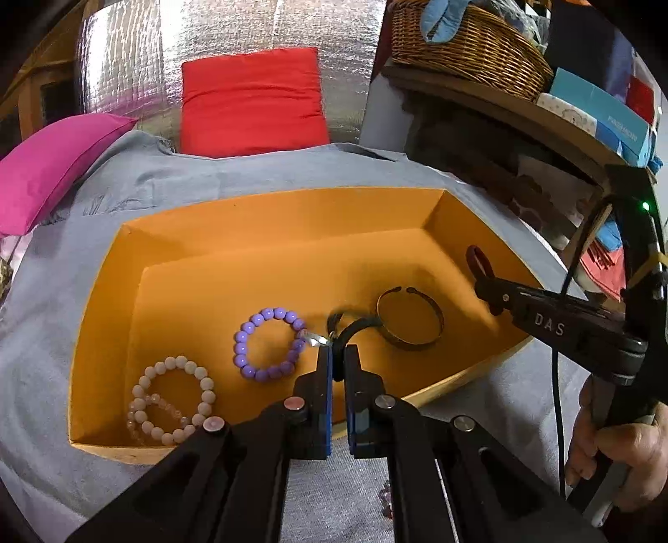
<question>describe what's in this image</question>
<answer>A black gripper reaches over an orange tray holding several bracelets, set on a grey cloth with red and pink cushions behind and a hand at the right.</answer>
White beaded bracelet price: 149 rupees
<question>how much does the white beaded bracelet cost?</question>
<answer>149 rupees</answer>
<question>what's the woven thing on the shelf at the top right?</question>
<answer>a brown wicker basket</answer>
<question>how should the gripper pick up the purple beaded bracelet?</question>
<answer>Pinch it lightly by a few beads and lift slowly so the string doesn't snap.</answer>
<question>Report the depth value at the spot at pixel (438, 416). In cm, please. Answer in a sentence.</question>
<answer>The depth is 15.8 centimeters.</answer>
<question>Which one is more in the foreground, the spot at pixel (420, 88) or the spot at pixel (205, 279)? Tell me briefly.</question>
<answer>the spot at pixel (205, 279)</answer>
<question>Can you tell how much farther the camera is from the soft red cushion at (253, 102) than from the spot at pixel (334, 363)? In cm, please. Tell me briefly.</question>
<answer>Around 39.4 centimeters deeper.</answer>
